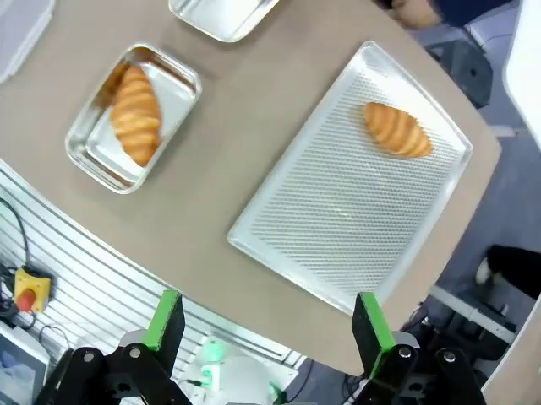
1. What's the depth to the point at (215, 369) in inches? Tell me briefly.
About 23.6 in.
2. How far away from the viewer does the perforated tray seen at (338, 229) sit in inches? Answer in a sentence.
I'd say 19.4 in.
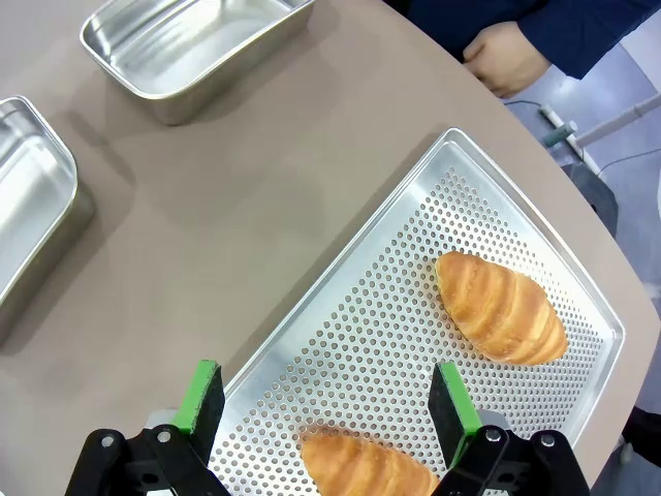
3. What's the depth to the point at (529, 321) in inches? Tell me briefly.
About 9.7 in.
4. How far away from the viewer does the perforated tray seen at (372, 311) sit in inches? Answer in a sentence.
I'd say 10.7 in.
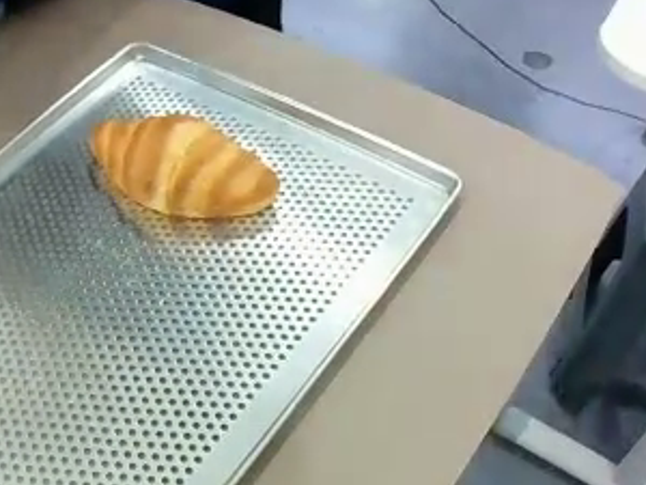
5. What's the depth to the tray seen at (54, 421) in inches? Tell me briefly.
About 16.8 in.
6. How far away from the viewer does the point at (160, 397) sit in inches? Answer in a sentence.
I'd say 17.3 in.
